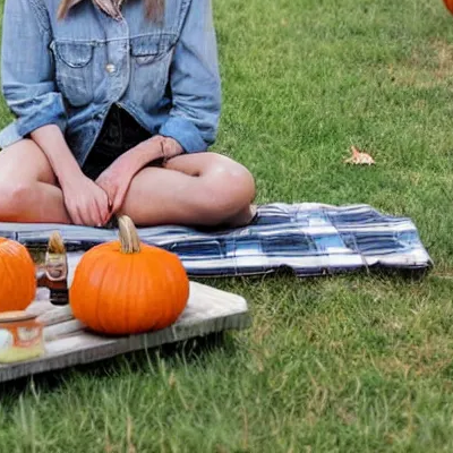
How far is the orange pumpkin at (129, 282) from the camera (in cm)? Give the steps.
Edge pixels: (85, 253), (172, 324)
Actual span ≈ 27.2 cm
Span in pixels = √((172 − 85)² + (324 − 253)²) = 112 px
Focal length ≈ 1280 px
Depth = focal length × actual span ÷ span in pixels = 1280 × 27.2 ÷ 112 = 310.9 cm
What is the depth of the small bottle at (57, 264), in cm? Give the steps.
Edge pixels: (55, 231), (56, 304)
Actual span ≈ 18.6 cm
Span in pixels = √((56 − 55)² + (304 − 231)²) = 73 px
Depth = focal length × actual span ÷ span in pixels = 1280 × 18.6 ÷ 73 = 326.1 cm
